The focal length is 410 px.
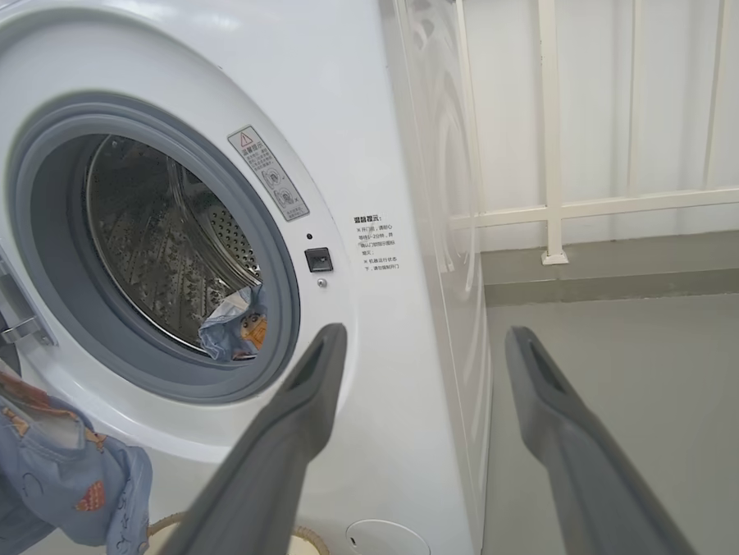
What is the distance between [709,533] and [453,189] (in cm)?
51.7

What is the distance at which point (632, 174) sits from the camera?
937 millimetres

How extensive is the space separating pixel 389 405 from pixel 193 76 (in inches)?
12.39

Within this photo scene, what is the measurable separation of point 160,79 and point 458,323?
1.134 feet

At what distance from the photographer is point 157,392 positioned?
495 millimetres

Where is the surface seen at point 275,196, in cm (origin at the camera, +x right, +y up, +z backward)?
(-7.6, 6.6, -33.7)

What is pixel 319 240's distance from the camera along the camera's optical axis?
340mm

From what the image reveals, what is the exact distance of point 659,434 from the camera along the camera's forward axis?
57.6 centimetres

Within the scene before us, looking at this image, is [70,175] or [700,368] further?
[700,368]

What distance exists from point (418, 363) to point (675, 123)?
998 mm

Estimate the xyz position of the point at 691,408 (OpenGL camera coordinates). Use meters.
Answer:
(0.535, -0.219, -0.601)

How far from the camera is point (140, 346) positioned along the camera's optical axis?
1.713ft

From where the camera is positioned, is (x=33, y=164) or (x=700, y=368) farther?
(x=700, y=368)

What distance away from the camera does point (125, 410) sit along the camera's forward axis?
52.7 cm

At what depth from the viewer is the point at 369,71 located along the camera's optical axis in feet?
0.843

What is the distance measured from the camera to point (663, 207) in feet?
3.024

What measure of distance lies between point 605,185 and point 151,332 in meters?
1.057

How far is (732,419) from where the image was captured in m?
0.558

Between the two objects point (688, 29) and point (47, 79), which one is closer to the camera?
point (47, 79)

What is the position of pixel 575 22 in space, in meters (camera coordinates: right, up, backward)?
(0.484, 0.601, -0.866)

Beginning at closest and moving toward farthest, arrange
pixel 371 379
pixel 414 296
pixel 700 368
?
pixel 414 296 → pixel 371 379 → pixel 700 368

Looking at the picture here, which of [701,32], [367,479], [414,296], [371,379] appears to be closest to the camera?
[414,296]

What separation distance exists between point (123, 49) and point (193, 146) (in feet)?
0.282
